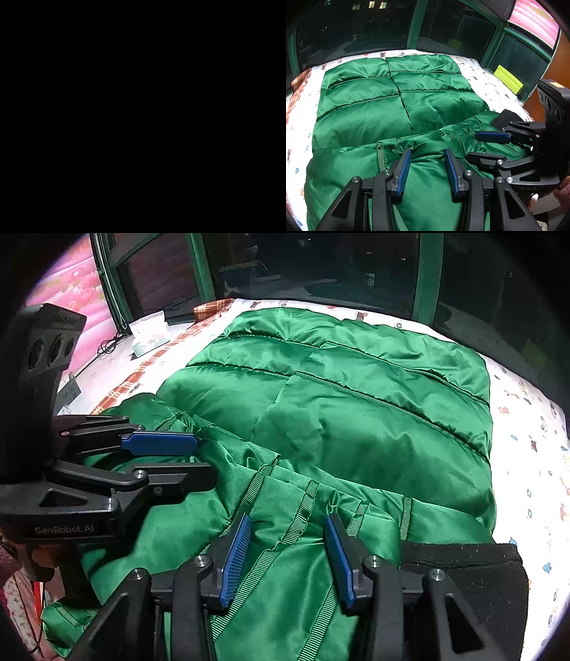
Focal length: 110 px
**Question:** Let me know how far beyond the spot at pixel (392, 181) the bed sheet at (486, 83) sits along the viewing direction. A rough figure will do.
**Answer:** The bed sheet at (486, 83) is farther by 384 millimetres.

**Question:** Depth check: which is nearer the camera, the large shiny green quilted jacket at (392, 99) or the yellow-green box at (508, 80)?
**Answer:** Going with the large shiny green quilted jacket.

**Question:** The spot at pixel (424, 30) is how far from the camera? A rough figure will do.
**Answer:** 397 millimetres, roughly.

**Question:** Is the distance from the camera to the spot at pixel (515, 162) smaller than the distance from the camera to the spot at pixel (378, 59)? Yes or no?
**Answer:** Yes

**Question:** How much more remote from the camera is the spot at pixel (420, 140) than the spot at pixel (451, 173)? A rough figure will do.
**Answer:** That's about 48 millimetres.

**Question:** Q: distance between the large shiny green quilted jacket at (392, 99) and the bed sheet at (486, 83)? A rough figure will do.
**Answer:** Roughly 461 millimetres.

